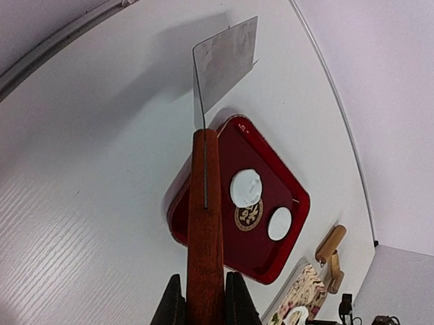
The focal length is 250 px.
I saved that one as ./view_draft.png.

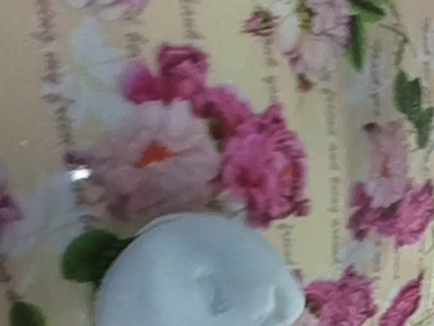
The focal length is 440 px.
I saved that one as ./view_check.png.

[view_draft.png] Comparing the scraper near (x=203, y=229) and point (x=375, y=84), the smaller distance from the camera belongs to the scraper near (x=203, y=229).
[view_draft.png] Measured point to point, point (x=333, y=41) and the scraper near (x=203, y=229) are 51.1 centimeters apart.
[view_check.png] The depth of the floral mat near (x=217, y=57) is 10.8 centimeters.
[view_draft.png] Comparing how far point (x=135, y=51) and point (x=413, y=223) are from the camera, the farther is point (x=413, y=223).
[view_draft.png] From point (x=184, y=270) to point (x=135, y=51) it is 25.6 centimeters.
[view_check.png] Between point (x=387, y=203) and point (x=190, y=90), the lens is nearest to point (x=190, y=90).
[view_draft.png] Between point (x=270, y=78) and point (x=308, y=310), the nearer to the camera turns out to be point (x=270, y=78).
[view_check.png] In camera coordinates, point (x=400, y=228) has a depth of 16.4 centimeters.
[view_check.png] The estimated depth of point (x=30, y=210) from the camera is 9.1 centimeters.
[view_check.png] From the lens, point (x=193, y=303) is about 10.7 centimeters away.
